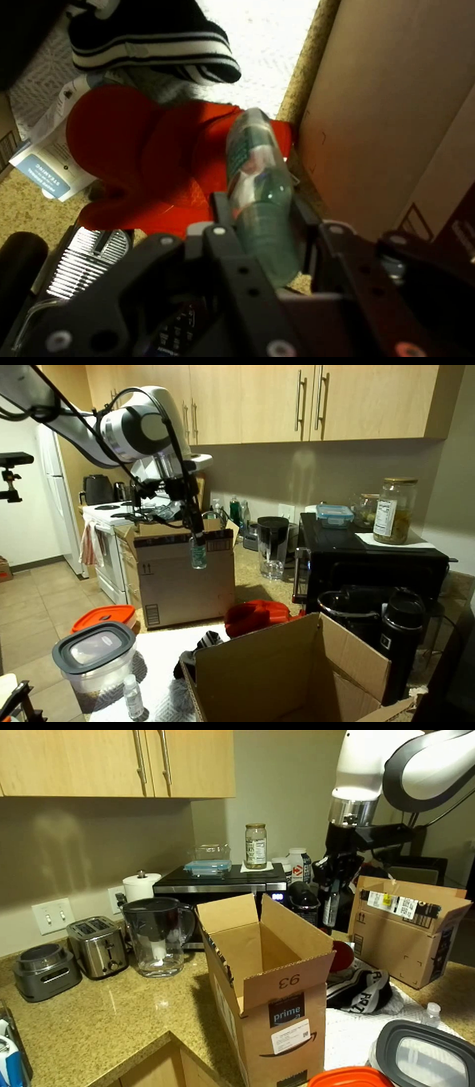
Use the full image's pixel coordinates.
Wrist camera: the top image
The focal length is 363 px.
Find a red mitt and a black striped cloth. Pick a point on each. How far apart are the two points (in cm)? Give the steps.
Red mitt: at (169, 164), depth ≈ 43.7 cm
Black striped cloth: at (150, 49), depth ≈ 41.4 cm
Offset across the image ≈ 13.1 cm
Depth offset = 43.7 - 41.4 = 2.3 cm
Total distance = sqrt(offset across the image^2 + depth offset^2) = sqrt(13.1^2 + 2.3^2) = 13.3 cm
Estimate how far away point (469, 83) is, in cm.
22.2
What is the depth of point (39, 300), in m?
0.49
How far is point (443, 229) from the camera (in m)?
0.23
